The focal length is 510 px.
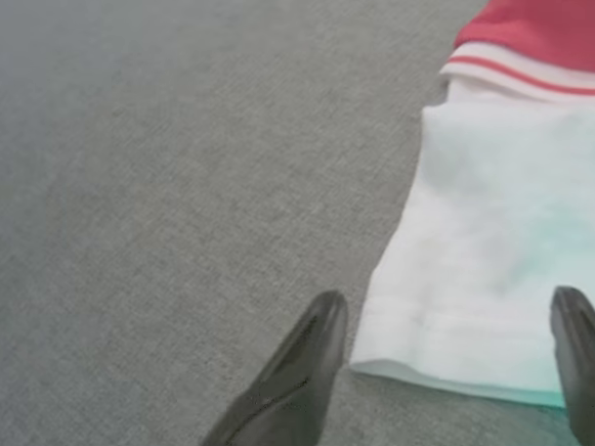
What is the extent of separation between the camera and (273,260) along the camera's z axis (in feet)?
0.503

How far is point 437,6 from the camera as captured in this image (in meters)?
0.218

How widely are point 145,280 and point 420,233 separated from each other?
0.273 ft

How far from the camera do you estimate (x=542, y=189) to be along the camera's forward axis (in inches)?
4.96

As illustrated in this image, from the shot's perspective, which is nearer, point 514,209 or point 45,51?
point 514,209

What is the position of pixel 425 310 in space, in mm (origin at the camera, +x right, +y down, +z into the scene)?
(31, 22, 121)

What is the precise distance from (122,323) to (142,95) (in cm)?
10.8

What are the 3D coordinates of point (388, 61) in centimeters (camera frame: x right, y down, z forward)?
(3.5, -6.2, 19.8)

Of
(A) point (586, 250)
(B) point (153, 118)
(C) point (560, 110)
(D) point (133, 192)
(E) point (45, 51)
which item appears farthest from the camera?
(E) point (45, 51)

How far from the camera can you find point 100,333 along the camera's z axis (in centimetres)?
16.0

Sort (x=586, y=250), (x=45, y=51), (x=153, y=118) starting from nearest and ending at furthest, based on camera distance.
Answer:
(x=586, y=250) → (x=153, y=118) → (x=45, y=51)

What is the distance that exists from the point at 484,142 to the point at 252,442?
0.340ft

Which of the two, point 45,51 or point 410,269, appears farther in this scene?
point 45,51

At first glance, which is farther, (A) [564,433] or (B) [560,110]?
(B) [560,110]

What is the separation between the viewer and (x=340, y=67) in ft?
0.673

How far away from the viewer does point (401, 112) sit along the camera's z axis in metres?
0.176

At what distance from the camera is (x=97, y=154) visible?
214mm

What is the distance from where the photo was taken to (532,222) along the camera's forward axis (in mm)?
123

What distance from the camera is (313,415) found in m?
0.085

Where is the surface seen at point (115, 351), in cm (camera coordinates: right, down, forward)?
(-4.9, 3.6, 15.5)

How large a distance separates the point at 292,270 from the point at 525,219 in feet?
0.219

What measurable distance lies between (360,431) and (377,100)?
0.117 meters

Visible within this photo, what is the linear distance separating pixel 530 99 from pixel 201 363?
0.122 meters
